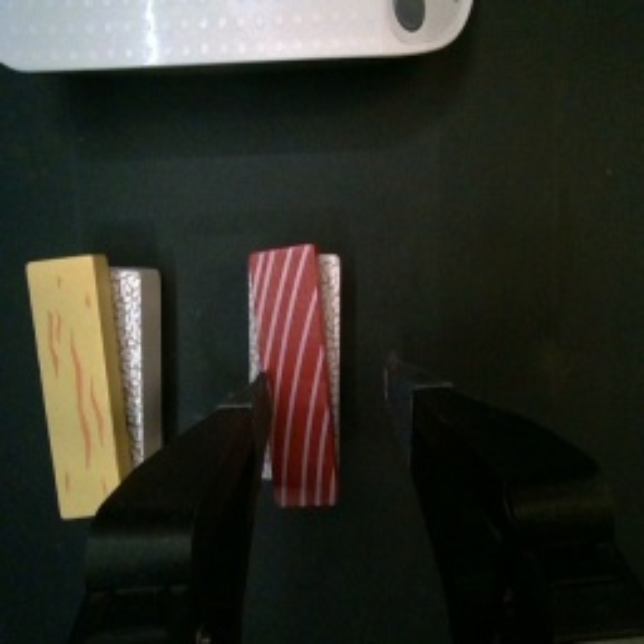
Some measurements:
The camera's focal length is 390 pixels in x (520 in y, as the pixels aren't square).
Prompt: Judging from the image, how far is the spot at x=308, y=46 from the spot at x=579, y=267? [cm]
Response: Approx. 13 cm.

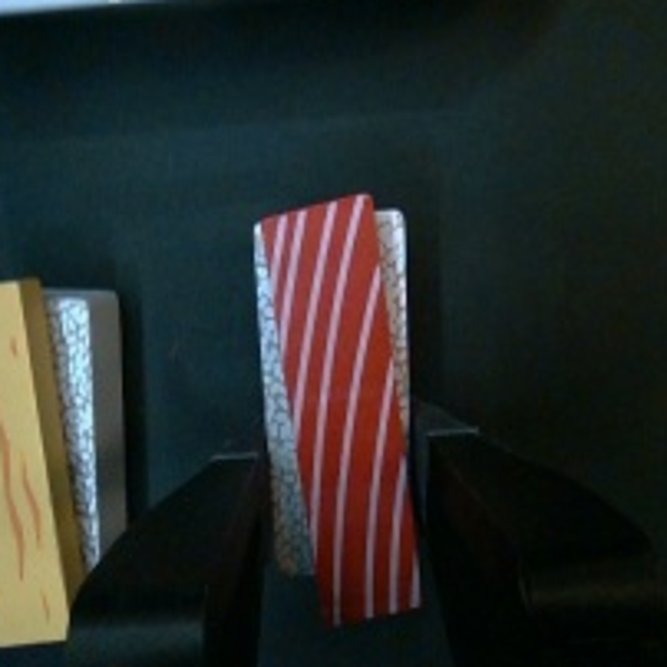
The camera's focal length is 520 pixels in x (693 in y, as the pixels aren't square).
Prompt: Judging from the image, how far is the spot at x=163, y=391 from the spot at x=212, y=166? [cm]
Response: Approx. 5 cm.

